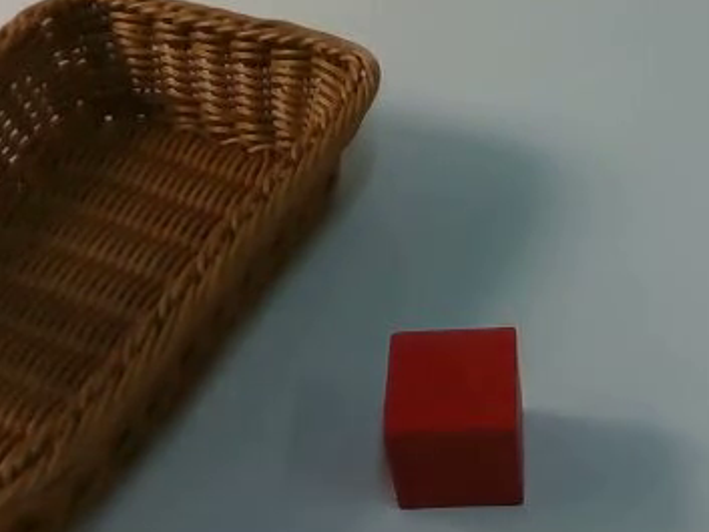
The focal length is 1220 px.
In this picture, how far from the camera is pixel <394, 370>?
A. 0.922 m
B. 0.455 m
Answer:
B
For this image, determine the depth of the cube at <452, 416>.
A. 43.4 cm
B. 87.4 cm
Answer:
A
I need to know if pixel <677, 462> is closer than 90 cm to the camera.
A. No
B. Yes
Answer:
B
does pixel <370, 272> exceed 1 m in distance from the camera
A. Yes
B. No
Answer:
B
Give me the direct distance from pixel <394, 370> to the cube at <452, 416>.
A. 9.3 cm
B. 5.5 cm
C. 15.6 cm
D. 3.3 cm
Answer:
D
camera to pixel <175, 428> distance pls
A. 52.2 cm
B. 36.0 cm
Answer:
A
